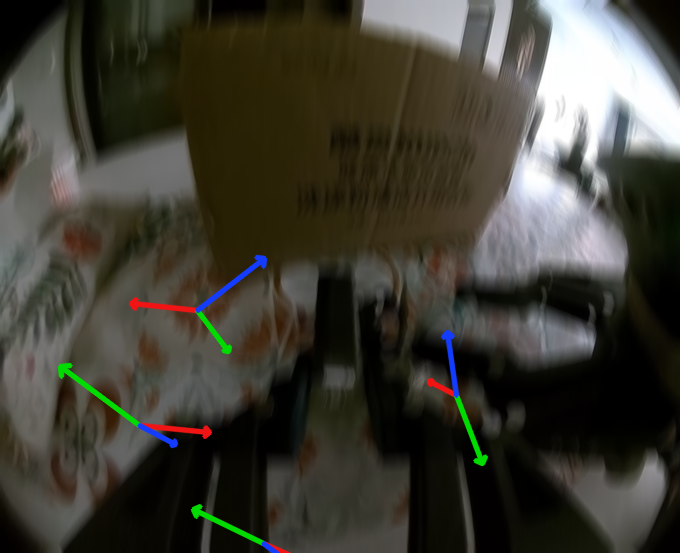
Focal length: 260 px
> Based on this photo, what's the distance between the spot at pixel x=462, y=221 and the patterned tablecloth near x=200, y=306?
207 mm
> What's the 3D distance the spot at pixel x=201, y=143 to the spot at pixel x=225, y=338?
104 mm
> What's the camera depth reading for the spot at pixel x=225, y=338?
138 mm
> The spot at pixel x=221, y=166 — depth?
101 mm
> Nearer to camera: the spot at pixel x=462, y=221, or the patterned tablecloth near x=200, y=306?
The patterned tablecloth near x=200, y=306
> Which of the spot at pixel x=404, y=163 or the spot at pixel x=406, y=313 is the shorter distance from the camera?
The spot at pixel x=404, y=163
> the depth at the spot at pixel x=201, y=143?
88 mm
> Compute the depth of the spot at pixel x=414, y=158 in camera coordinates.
133 mm
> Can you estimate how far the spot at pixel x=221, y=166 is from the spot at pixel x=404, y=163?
98 mm
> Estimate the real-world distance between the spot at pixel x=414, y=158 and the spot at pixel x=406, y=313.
94 mm
